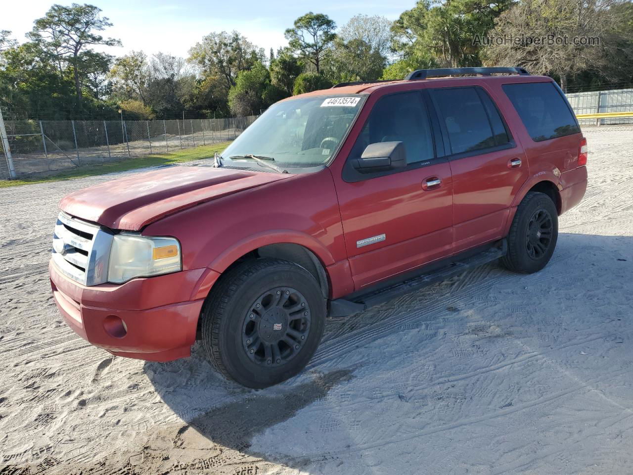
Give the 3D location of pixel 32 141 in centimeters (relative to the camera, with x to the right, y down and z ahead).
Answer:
(-1511, -511, 2495)

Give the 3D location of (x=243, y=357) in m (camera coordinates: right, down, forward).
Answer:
(-0.48, 0.79, 3.09)

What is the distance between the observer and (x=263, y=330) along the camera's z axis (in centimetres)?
318

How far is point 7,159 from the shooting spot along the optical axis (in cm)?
2062

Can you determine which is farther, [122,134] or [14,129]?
[122,134]

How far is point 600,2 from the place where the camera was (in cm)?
3241

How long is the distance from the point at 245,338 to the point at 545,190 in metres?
3.95

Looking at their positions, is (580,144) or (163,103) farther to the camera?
(163,103)

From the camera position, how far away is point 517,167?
471 centimetres

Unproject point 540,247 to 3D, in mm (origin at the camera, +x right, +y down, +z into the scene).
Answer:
(2464, 112, 5168)

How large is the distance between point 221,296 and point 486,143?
3.01 m

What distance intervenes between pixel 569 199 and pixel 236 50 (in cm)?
6986

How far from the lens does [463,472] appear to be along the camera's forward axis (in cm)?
246

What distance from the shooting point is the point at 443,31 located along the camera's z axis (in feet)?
161

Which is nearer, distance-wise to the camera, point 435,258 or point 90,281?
point 90,281

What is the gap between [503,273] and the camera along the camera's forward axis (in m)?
5.23

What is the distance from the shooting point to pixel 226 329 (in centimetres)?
296

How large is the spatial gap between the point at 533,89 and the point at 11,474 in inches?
222

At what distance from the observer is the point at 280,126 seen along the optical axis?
4.28 m

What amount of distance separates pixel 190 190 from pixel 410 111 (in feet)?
6.54

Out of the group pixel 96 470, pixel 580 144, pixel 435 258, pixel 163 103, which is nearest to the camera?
pixel 96 470

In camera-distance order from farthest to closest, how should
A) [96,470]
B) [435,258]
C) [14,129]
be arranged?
1. [14,129]
2. [435,258]
3. [96,470]

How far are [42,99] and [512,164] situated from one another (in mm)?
45308
